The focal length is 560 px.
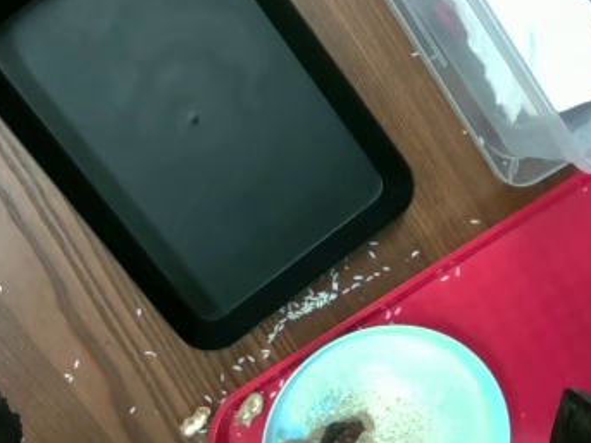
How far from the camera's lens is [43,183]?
382mm

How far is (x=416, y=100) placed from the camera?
0.406 metres

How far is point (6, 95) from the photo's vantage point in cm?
37.3

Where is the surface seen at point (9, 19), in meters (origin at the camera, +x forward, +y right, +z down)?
(0.369, -0.192, -0.135)

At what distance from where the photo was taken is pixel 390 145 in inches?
15.92

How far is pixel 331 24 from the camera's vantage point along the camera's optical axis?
393 mm

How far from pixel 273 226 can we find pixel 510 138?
17.9 centimetres

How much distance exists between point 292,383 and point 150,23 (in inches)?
10.73

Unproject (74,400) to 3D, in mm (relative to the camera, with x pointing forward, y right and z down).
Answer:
(401, -160, 130)

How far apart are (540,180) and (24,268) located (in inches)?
14.85

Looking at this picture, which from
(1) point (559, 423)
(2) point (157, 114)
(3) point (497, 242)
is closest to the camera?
(1) point (559, 423)

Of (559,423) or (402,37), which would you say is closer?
(559,423)

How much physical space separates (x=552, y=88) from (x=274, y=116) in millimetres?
198

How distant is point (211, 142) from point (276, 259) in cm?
9.5

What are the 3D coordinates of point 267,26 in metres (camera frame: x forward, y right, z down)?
(0.387, -0.019, -0.135)

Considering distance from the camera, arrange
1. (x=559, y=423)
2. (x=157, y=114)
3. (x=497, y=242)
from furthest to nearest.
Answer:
1. (x=497, y=242)
2. (x=157, y=114)
3. (x=559, y=423)

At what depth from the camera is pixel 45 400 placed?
0.398 m

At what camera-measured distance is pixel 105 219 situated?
1.275 feet

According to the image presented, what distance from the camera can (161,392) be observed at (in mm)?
407

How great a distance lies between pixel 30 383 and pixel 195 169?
0.194 m

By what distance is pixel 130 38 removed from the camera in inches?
14.88

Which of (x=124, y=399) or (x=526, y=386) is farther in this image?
(x=526, y=386)

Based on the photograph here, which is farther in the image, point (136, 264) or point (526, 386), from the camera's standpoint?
point (526, 386)
